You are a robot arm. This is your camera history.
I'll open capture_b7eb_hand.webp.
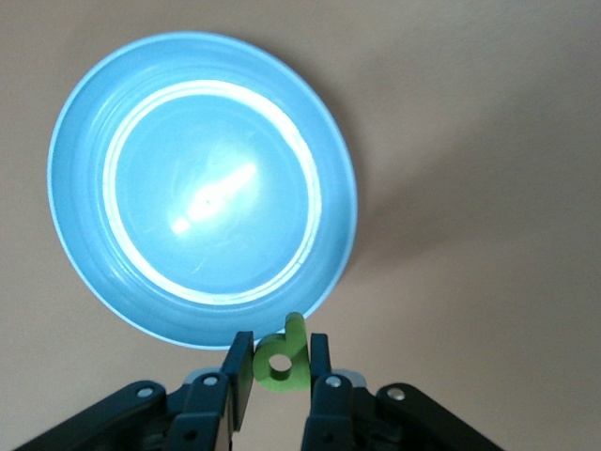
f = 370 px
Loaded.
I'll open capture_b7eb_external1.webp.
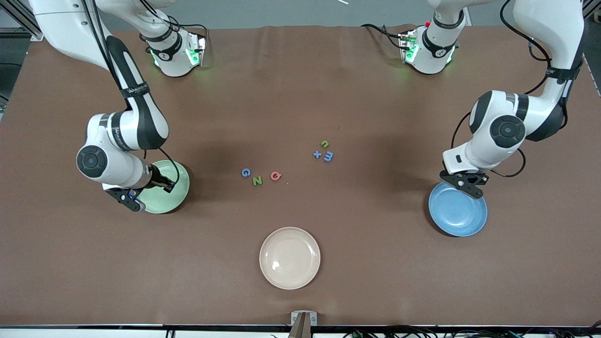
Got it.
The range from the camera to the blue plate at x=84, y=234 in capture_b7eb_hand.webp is 252 mm.
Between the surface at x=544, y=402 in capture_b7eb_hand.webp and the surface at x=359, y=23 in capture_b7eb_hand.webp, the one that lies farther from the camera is the surface at x=544, y=402 in capture_b7eb_hand.webp.
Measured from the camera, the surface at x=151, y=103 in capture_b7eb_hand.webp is 233 mm away.
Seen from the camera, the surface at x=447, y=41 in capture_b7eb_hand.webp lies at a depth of 209 mm.
